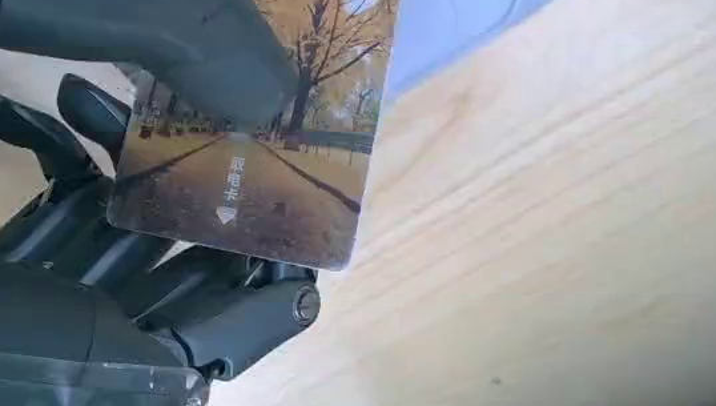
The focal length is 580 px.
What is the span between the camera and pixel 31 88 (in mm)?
180

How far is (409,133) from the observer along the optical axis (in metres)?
0.218

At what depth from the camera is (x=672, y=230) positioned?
278 mm

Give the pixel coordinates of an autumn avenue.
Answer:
(328, 128)

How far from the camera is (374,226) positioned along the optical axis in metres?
0.248

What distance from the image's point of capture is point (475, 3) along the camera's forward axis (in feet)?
0.595

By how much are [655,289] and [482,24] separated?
0.616 ft

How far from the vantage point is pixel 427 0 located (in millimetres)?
178

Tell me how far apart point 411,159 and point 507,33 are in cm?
5.7

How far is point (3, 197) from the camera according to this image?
0.208m

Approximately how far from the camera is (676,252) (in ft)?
0.947

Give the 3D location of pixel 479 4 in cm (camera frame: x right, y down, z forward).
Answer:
(3.7, -6.1, 18.2)

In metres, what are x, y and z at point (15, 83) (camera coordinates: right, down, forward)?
(-0.114, -0.040, 0.177)
